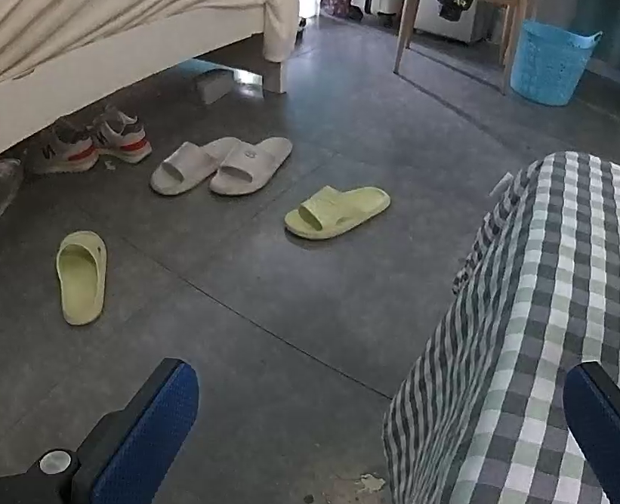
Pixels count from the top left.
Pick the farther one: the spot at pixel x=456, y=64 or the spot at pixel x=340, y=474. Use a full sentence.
Between the spot at pixel x=456, y=64 and the spot at pixel x=340, y=474, the one lying at greater depth is the spot at pixel x=456, y=64.

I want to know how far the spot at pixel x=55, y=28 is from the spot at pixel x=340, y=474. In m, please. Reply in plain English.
Straight-line distance, the spot at pixel x=55, y=28 to the spot at pixel x=340, y=474: 1.004 m.

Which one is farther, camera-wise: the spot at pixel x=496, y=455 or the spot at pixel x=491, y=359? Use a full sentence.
As for the spot at pixel x=496, y=455 and the spot at pixel x=491, y=359, the farther away is the spot at pixel x=491, y=359.

